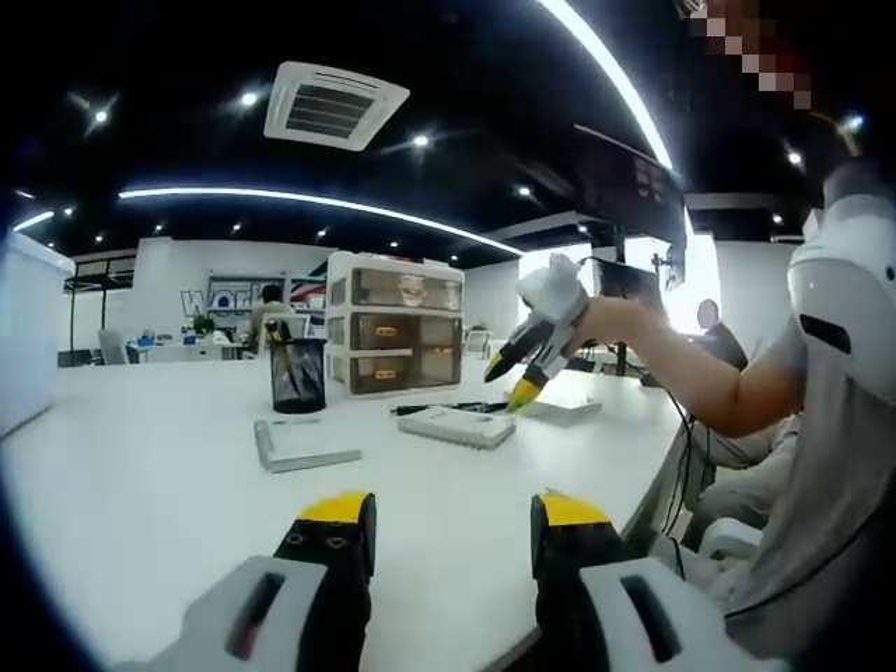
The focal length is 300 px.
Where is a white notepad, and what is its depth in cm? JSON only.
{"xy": [478, 430], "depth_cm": 28.9}
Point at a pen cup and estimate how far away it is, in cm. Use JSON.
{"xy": [297, 360], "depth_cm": 35.1}
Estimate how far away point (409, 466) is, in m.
0.23
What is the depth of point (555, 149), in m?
2.55
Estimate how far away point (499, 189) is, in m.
3.60
